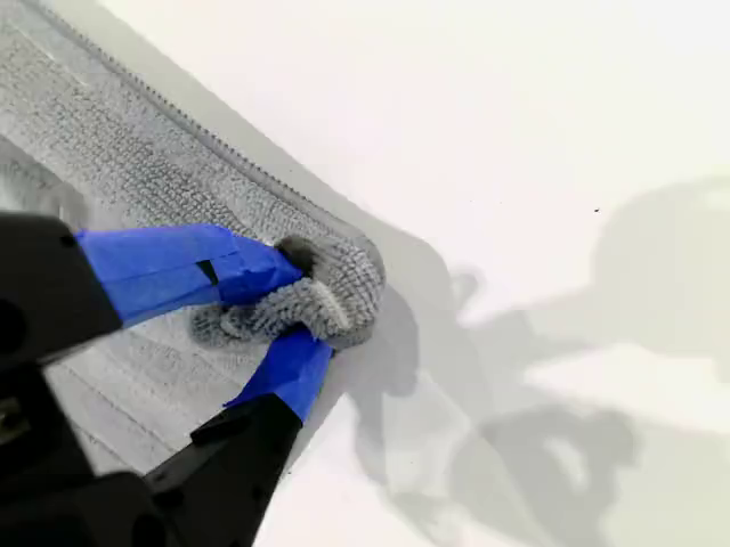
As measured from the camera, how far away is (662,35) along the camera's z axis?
127 mm

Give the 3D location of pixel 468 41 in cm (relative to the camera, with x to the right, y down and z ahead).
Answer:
(2.7, -6.3, 14.0)

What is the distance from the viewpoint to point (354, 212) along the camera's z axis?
0.528 ft

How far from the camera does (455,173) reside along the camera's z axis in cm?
15.0

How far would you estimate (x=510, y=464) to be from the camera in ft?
0.565

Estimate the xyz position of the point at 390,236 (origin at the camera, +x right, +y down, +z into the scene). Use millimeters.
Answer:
(7, -11, 160)

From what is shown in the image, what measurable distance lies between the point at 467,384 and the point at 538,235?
0.054 m

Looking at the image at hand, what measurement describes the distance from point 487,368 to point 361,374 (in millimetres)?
43

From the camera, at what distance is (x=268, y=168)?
0.533 ft

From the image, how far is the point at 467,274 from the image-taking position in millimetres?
158

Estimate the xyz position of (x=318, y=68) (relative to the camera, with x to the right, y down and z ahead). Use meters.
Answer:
(-0.015, -0.060, 0.153)

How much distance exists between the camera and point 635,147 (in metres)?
0.136

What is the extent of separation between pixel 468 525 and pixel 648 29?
0.536 ft

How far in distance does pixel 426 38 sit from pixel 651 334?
0.346 ft

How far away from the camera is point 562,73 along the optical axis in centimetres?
13.6

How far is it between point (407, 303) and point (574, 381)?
5.6cm

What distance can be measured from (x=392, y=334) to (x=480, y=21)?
9.6 centimetres

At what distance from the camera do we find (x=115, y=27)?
16.3cm
